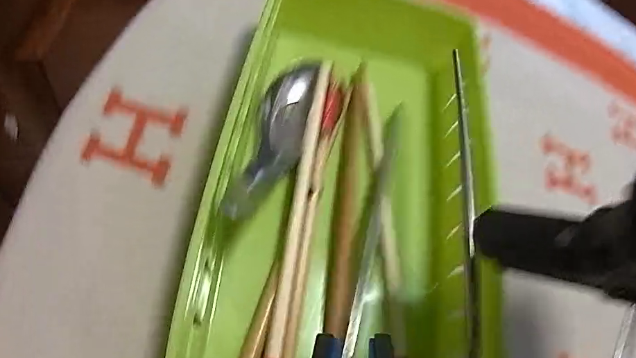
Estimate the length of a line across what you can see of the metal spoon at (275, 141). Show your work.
True size ≈ 2.2 cm
Edge pixels: (258, 135), (300, 151)
Size in the image = √((300 − 258)² + (151 − 135)²) = 45 px
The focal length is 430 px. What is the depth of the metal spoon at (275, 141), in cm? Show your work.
Depth = focal length × true size ÷ size in the image = 430 × 2.2 ÷ 45 = 21.0 cm
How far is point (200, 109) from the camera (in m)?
0.202
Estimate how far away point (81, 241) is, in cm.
15.9
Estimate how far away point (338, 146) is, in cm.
21.7
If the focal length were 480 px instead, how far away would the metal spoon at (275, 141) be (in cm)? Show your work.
Depth = focal length × true size ÷ size in the image = 480 × 2.2 ÷ 45 = 23.5 cm
